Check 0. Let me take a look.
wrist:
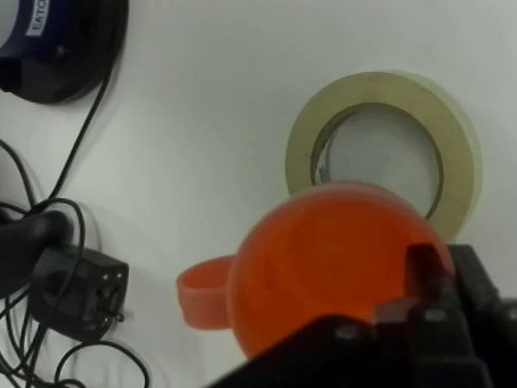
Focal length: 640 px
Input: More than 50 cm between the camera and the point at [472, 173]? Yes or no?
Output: no
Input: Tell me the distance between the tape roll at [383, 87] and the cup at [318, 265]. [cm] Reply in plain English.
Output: From the tape roll at [383, 87] to the cup at [318, 265] it is 19.3 cm.
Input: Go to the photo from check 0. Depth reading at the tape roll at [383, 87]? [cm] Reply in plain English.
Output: The z-distance from the camera to the tape roll at [383, 87] is 34.8 cm.
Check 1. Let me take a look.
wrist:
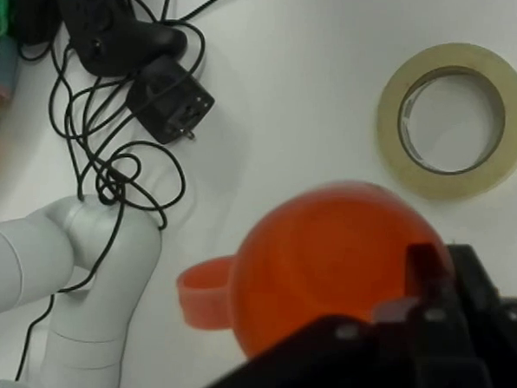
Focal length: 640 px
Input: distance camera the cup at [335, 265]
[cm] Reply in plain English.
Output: Relative to the camera, the cup at [335, 265] sits at a depth of 17.1 cm.
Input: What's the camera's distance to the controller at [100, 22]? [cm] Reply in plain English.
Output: From the look of it, the controller at [100, 22] is 59.1 cm from the camera.
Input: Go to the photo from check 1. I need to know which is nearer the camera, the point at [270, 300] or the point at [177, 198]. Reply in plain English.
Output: Out of the point at [270, 300] and the point at [177, 198], closest to the camera is the point at [270, 300].
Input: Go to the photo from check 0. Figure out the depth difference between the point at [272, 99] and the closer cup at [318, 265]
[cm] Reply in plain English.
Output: The depth of the point at [272, 99] exceeds that of the cup at [318, 265] by 23.1 cm.
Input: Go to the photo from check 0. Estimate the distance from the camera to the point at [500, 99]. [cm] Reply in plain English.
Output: The estimated depth of the point at [500, 99] from the camera is 34.0 cm.
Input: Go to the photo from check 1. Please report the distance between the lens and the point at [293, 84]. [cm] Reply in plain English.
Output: From where the picture was taken, the point at [293, 84] is about 55.3 cm away.
